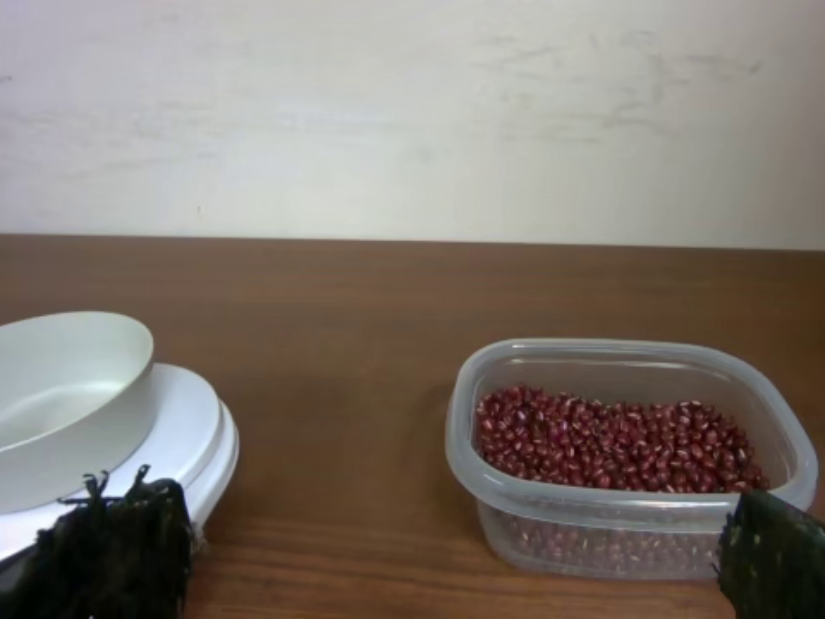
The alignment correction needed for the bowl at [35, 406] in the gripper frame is 9.7 inches left and 4.4 inches down.
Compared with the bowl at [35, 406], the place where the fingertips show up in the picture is lower.
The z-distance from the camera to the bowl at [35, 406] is 12.4 inches.
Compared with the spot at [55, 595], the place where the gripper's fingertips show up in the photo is higher.
